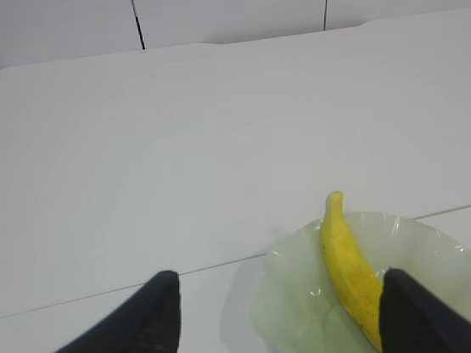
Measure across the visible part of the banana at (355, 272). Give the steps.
Actual size ≈ 4.0 cm
Edges: (333, 283), (370, 266)
Apparent size = √((370 - 333)² + (283 - 266)²) = 41 px
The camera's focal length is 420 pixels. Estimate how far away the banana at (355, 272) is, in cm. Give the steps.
Distance = focal length × actual size / apparent size = 420 × 4.0 / 41 = 41.0 cm
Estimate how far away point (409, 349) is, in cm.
9.7
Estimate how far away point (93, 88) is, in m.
0.766
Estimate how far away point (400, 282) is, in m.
0.108
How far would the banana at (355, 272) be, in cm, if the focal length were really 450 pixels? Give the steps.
Distance = focal length × actual size / apparent size = 450 × 4.0 / 41 = 43.9 cm
